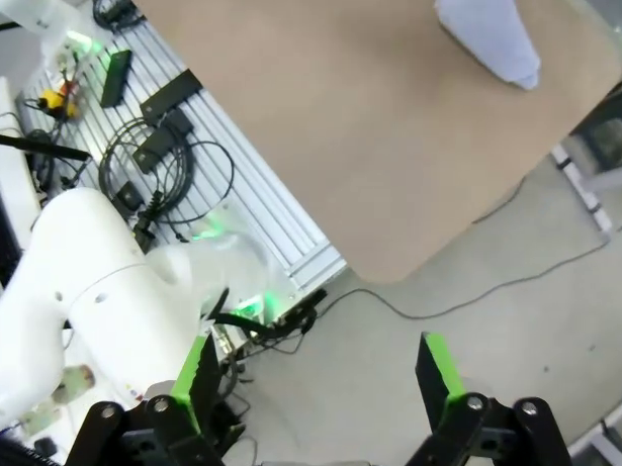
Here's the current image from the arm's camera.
What is the distance between the camera and pixel <385, 314>? Answer in a sentence.
Answer:
Its depth is about 136.1 cm.
Determine whether pixel <256, 256> is located at a distance greater than 100 cm from the camera. (yes/no)
Answer:
no
i need the depth for pixel <213, 292>
Answer in a sentence.
Answer:
Its depth is about 47.6 cm.
Judging from the image, how far is pixel <385, 314> from pixel <355, 330>? Tell me briefly.
Answer:
Around 13.2 cm.
Does pixel <557, 448> or pixel <355, 330> sit farther from the camera? Tell me briefly.
Answer:
Farther: pixel <355, 330>
What's the camera's distance to pixel <255, 132>? Tell me briefly.
Answer:
Looks like 53.0 cm.
Find the depth of pixel <490, 246>. Tell me briefly.
Answer:
Looks like 128.1 cm.
